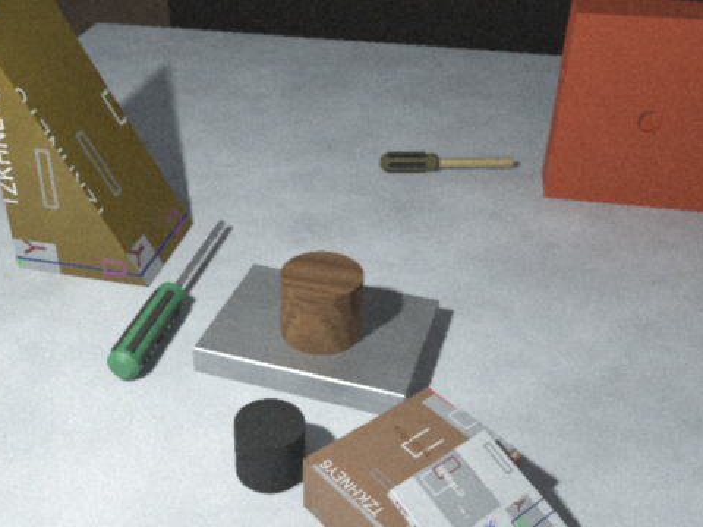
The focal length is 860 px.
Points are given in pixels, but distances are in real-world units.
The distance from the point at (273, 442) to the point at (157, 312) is 12 centimetres.
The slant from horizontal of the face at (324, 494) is 90 deg.
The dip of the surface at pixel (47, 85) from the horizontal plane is 61 deg.
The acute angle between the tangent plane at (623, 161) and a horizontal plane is 90 deg.
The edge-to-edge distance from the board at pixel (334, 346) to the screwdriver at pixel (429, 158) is 16 centimetres.
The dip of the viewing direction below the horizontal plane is 33 deg.
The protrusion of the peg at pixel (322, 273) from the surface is 3 centimetres.
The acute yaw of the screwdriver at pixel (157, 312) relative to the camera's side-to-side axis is 78 deg.
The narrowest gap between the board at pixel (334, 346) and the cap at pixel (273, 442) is 3 centimetres.
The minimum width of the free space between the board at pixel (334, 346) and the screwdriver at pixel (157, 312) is 2 centimetres.
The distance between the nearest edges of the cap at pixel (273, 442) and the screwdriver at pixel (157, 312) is 7 centimetres.
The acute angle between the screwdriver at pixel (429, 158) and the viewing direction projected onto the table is 85 deg.
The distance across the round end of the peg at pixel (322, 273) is 4 centimetres.
